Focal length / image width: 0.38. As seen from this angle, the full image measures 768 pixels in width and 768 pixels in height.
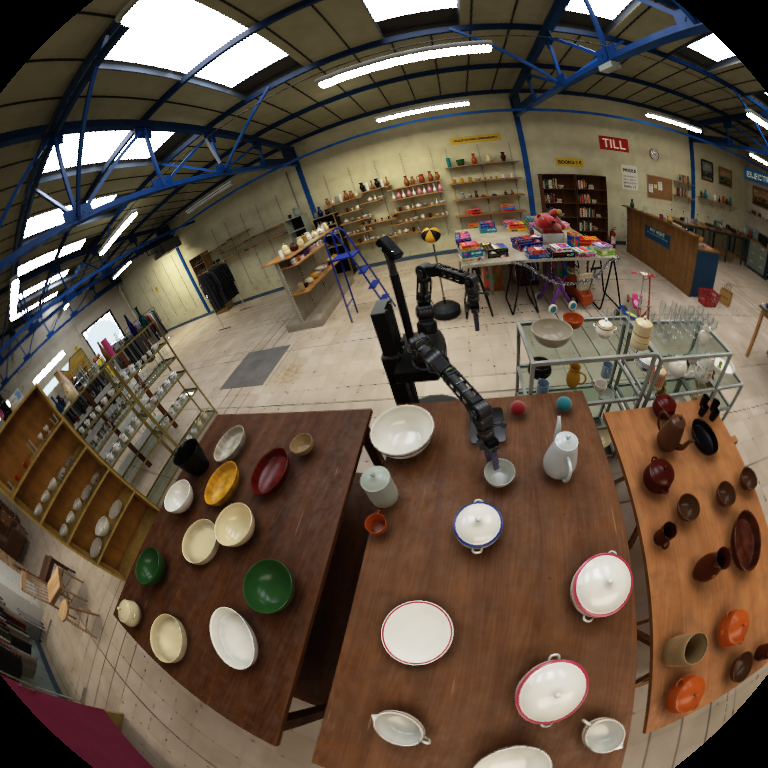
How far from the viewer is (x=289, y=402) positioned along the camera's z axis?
11.137 feet

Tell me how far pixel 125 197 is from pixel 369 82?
412.6 cm

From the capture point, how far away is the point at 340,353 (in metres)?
3.944

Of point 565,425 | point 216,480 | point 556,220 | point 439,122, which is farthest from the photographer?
point 439,122

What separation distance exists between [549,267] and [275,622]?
16.827 ft

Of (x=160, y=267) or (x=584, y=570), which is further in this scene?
(x=160, y=267)

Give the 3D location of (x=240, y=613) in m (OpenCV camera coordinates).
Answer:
(-0.620, 0.991, 0.867)

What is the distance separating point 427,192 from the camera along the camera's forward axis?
538.3 centimetres

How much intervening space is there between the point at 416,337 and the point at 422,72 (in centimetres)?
501.9

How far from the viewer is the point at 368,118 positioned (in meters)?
4.369

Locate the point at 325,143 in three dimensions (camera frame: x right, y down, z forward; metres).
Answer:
(-1.316, -5.411, 4.863)

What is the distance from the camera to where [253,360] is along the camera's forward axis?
4619mm

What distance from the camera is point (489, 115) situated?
12.709 ft

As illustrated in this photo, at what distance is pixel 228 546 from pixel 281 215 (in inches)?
293.03

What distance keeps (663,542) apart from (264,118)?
6.810 metres

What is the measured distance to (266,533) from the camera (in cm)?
118.0

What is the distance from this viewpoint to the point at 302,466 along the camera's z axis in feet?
4.790

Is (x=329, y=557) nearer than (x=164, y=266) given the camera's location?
Yes

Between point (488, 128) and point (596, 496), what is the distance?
6.719 metres

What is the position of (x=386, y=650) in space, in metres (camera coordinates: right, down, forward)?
(0.008, 0.882, 0.674)

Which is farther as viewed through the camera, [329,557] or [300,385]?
[300,385]

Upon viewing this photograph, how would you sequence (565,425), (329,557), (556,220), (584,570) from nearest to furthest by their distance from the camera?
(584,570)
(329,557)
(565,425)
(556,220)

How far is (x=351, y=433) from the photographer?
155.7 cm
